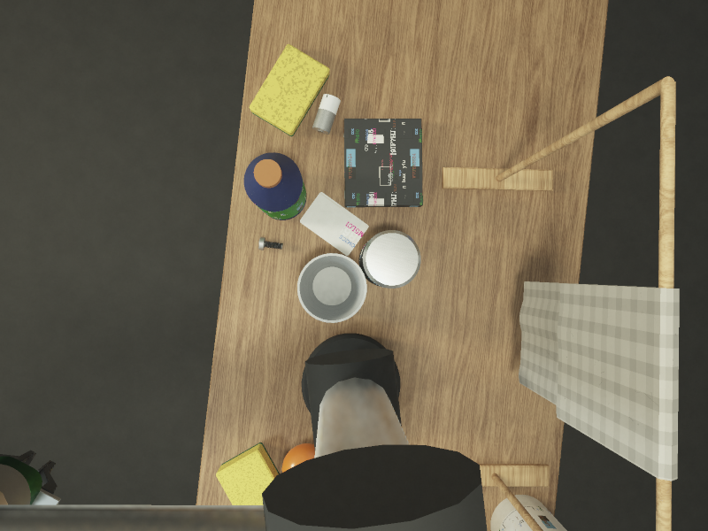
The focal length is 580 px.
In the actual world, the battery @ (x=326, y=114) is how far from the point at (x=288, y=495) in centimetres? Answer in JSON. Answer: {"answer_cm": 63.3}
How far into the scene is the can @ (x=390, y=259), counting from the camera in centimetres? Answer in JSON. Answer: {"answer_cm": 73.5}
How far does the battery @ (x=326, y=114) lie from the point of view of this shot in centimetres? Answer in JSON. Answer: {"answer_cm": 81.8}
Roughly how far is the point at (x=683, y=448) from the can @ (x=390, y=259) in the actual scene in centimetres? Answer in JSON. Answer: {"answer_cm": 145.2}
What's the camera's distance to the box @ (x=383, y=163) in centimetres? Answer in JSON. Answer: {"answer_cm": 82.5}
